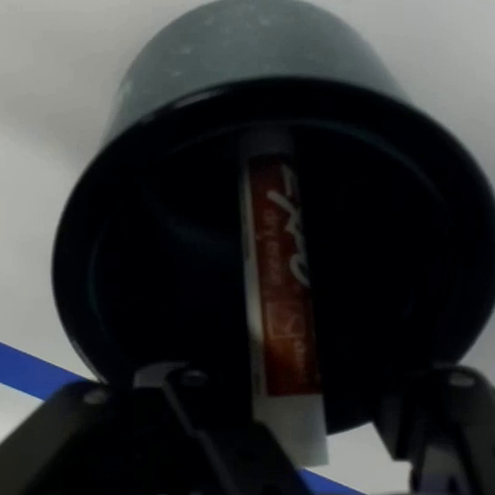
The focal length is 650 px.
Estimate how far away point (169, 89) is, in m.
0.14
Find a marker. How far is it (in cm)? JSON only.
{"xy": [281, 293], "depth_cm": 16.8}
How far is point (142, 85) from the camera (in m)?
0.16
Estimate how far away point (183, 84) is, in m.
0.14
